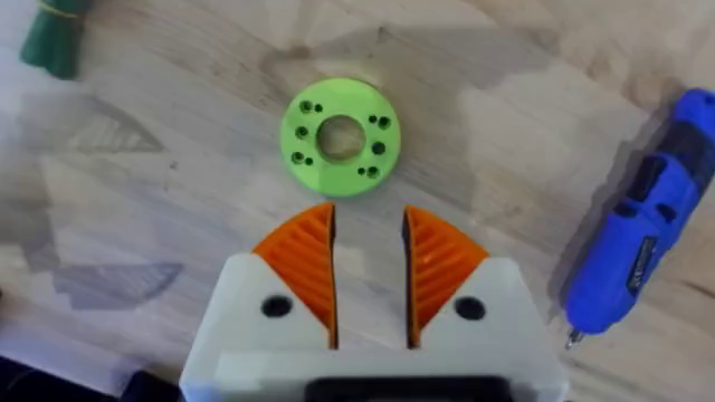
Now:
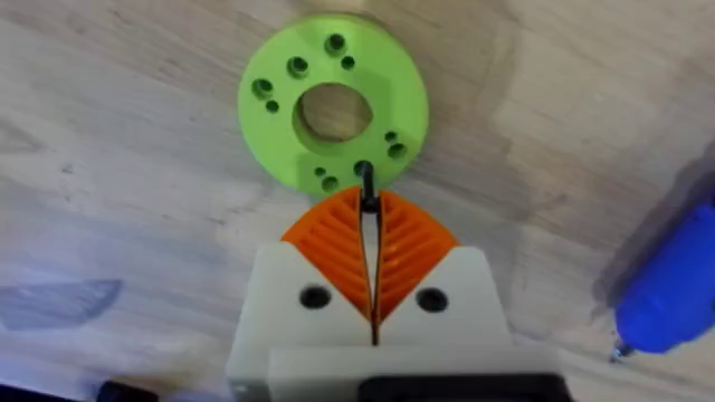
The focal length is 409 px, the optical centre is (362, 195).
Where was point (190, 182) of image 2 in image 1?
[258, 181]
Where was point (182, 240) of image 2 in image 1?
[241, 229]
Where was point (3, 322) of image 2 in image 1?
[72, 300]
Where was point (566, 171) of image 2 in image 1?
[519, 188]
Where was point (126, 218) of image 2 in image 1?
[204, 208]
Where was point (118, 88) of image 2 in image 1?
[227, 111]
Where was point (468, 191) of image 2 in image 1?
[453, 200]
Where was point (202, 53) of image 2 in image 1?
[287, 92]
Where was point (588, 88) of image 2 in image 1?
[527, 131]
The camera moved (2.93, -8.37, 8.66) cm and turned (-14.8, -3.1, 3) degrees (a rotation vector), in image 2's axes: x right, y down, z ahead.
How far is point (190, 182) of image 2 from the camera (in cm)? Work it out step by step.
In image 1: (258, 181)
Lens distortion: small
Without the rotation = (258, 181) rotated by (14.8, 3.1, -3) degrees = (274, 78)
Shift in y = 78 - 182 = -104 px
Pixels from centre = 78 - 195 = -117 px
Depth = (focal length * move down - pixels from centre * move ahead) / shift = (409 * (-8.37) - (-117) * 8.66) / (-104) = (-3423.33 - (-1013.22)) / (-104) = -2410.11 / (-104) = 23.2 cm
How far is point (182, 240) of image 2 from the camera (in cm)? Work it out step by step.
In image 1: (241, 229)
Lens distortion: small
Without the rotation = (241, 229) rotated by (14.8, 3.1, -3) degrees = (263, 129)
Shift in y = 129 - 240 = -111 px
Pixels from centre = 129 - 195 = -66 px
Depth = (focal length * move down - pixels from centre * move ahead) / shift = (409 * (-8.37) - (-66) * 8.66) / (-111) = (-3423.33 - (-571.56)) / (-111) = -2851.77 / (-111) = 25.7 cm
